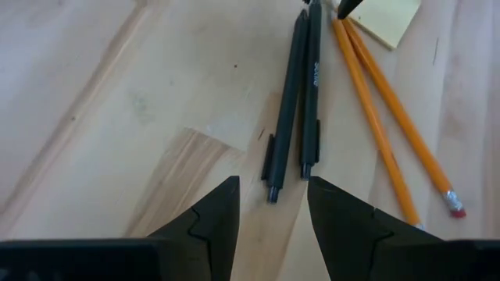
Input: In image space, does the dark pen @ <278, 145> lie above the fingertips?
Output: yes
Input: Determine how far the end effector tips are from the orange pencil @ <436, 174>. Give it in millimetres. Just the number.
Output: 139
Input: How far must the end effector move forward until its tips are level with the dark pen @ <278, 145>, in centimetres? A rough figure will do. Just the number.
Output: 5
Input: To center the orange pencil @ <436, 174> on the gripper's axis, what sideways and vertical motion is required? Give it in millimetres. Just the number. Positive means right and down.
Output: [121, 27]
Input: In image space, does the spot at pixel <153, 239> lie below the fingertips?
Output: yes
